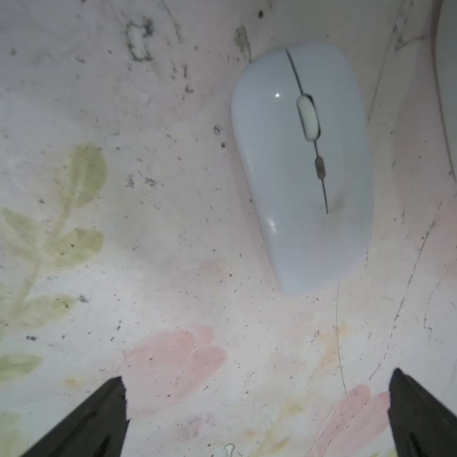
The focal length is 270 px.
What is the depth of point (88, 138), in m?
0.103
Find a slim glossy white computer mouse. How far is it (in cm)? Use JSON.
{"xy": [298, 110], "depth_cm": 10.2}
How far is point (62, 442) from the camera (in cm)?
6.8
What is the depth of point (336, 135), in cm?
10.9
